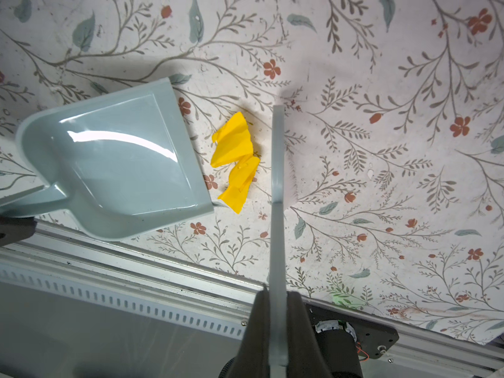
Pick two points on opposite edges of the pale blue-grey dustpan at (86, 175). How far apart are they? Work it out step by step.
Physical span ≈ 11.8 cm
Endpoints: (68, 105), (104, 239)
Span in the image = sqrt((104 - 68)^2 + (239 - 105)^2) = 139 px
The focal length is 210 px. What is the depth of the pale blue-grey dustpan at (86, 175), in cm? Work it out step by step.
Distance = focal length * physical span / span in the image = 210 * 11.8 / 139 = 17.8 cm
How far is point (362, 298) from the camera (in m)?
0.30
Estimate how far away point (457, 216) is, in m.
0.24
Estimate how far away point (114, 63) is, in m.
0.18
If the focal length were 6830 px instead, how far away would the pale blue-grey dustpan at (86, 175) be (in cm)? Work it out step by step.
Distance = focal length * physical span / span in the image = 6830 * 11.8 / 139 = 579.8 cm
